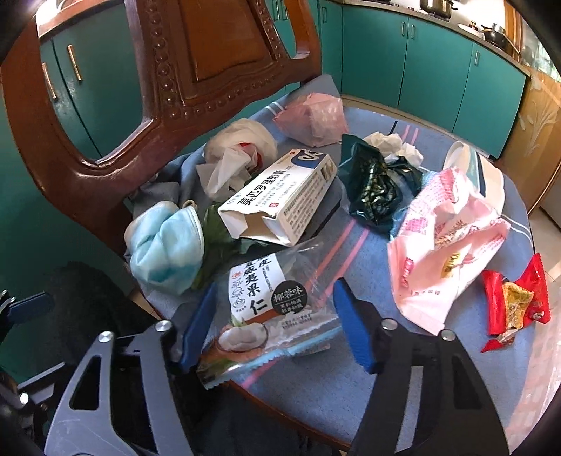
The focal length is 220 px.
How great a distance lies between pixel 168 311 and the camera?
0.141m

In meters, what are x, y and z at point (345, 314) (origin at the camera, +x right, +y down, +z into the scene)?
(0.032, 0.041, 0.093)

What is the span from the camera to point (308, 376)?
0.109m

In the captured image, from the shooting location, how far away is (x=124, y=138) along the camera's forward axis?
15.62 inches

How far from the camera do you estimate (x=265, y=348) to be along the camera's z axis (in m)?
0.092

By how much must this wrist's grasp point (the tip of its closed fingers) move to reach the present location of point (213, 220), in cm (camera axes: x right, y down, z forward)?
(-4.6, -4.1, 2.0)

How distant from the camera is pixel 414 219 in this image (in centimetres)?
11.3

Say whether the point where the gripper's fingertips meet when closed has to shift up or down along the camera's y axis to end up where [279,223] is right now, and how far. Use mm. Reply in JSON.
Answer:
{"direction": "up", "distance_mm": 39}

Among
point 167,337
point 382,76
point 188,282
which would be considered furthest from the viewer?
point 382,76

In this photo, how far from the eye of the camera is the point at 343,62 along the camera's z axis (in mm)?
1107

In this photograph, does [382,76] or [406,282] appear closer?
[406,282]

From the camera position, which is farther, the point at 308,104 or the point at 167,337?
the point at 308,104

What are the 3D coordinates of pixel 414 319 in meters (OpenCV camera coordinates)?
(0.089, 0.059, 0.109)

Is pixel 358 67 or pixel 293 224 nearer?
pixel 293 224

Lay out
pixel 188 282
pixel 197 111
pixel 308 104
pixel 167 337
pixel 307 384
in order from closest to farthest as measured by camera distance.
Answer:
pixel 167 337, pixel 307 384, pixel 188 282, pixel 197 111, pixel 308 104

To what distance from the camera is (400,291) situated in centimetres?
11.8

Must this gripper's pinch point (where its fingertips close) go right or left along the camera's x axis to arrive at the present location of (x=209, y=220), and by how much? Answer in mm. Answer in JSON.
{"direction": "left", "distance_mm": 50}

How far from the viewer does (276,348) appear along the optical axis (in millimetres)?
92

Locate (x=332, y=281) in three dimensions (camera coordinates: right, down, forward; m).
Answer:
(0.040, 0.039, 0.149)

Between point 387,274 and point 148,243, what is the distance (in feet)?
0.565

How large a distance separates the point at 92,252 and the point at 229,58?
0.591 metres

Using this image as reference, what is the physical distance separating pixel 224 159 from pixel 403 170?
14.8cm

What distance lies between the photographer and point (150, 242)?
12.5cm

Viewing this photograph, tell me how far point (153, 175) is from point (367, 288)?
0.637ft

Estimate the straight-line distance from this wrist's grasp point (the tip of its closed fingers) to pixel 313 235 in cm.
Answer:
6.2

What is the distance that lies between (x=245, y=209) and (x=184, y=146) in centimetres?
10.1

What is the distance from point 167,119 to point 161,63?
0.054 m
